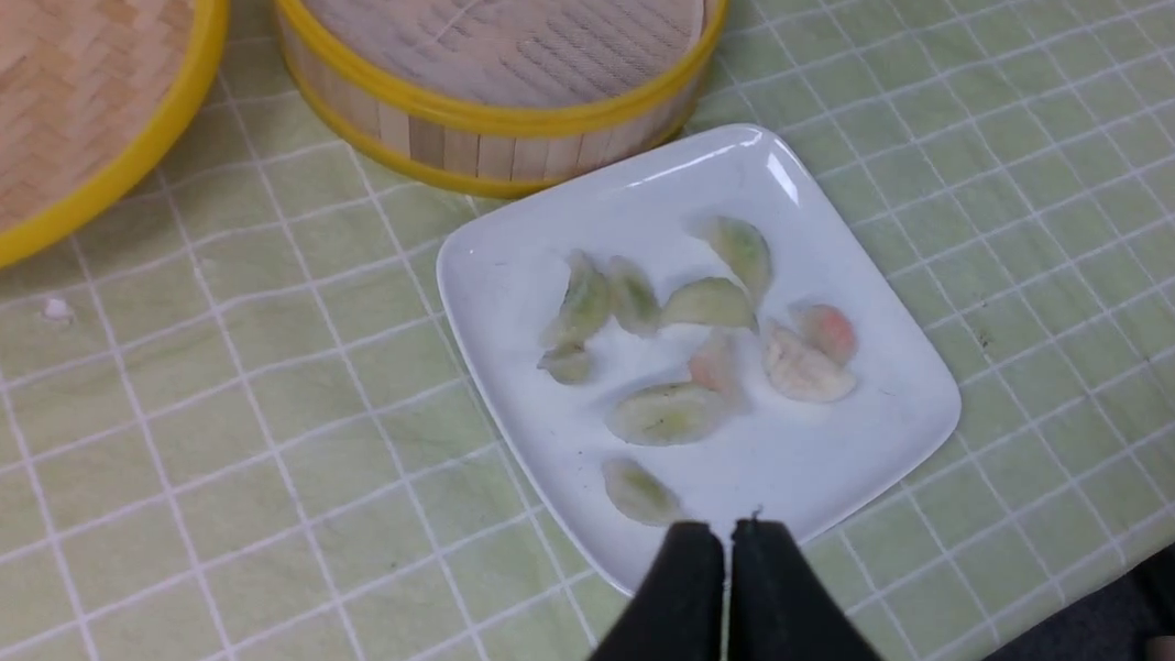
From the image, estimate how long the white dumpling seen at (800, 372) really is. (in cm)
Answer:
Roughly 4.8 centimetres.
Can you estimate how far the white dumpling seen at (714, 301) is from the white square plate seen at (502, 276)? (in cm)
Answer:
Roughly 11.6 centimetres.
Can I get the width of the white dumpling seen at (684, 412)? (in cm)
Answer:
Roughly 3.1 centimetres.
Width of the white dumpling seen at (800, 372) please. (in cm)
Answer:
Roughly 3.1 centimetres.
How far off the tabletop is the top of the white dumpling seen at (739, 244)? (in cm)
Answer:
Roughly 1.5 centimetres.
